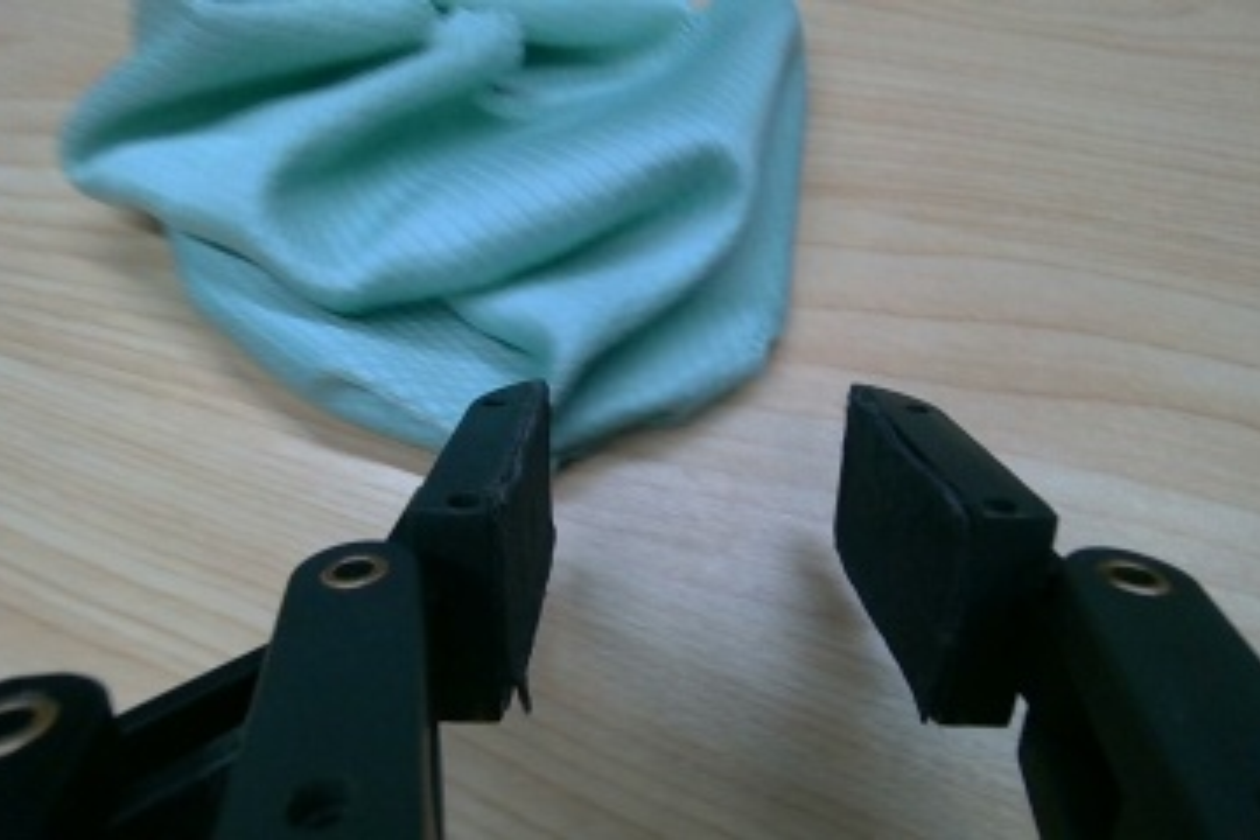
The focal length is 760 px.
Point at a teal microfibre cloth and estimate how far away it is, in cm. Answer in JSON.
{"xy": [463, 187], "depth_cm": 12.7}
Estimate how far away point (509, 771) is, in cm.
10.1
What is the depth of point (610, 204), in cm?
12.5
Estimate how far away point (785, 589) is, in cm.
11.3
